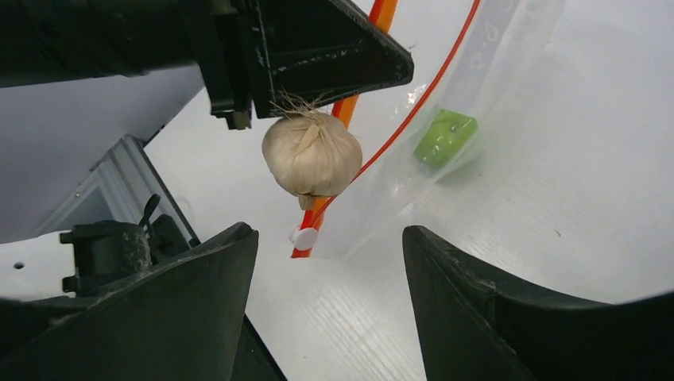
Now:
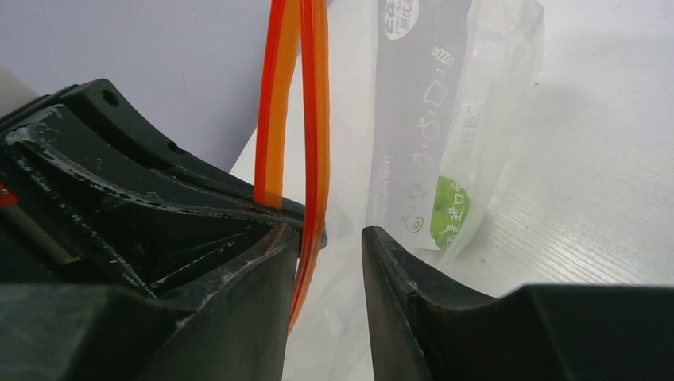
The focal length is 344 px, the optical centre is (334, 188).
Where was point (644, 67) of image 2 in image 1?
[631, 46]
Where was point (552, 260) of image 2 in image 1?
[537, 179]
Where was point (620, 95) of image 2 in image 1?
[610, 63]
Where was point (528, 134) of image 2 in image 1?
[533, 81]
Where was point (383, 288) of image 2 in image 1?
on the gripper
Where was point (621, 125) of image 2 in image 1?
[607, 86]
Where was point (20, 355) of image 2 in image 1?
on the gripper
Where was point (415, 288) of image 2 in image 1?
on the gripper
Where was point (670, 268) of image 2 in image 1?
[621, 191]
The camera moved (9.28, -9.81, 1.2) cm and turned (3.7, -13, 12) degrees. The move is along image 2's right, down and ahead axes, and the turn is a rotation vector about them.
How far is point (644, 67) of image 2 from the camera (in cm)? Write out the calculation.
In image 1: (631, 46)
Lens distortion: small
Corrected for the turn = (631, 46) rotated by (-3.7, 13, -12) degrees = (740, -41)
Parallax in y = -41 − 67 = -108 px
Pixels from centre = -41 − 188 = -229 px
Depth = (focal length × move down − pixels from centre × move ahead) / parallax = (344 × (-9.81) − (-229) × 1.2) / (-108) = (-3374.64 − (-274.8)) / (-108) = -3099.84 / (-108) = 28.7 cm
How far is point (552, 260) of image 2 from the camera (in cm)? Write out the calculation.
In image 1: (537, 179)
Lens distortion: small
Corrected for the turn = (537, 179) rotated by (-3.7, 13, -12) degrees = (654, 143)
Parallax in y = 143 − 260 = -117 px
Pixels from centre = 143 − 188 = -45 px
Depth = (focal length × move down − pixels from centre × move ahead) / parallax = (344 × (-9.81) − (-45) × 1.2) / (-117) = (-3374.64 − (-54)) / (-117) = -3320.64 / (-117) = 28.4 cm
